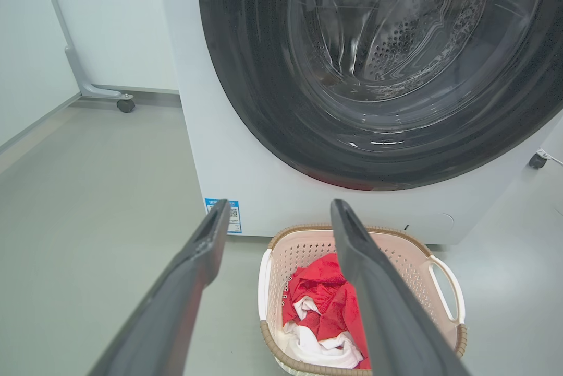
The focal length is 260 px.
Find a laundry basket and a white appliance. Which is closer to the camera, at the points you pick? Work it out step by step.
Laundry basket: pixel (302, 243), depth ~ 49.5 cm
White appliance: pixel (402, 126), depth ~ 39.7 cm
Comparison: 39.7 < 49.5
Answer: white appliance
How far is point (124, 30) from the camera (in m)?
0.857
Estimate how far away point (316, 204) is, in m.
0.524
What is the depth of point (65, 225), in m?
0.615
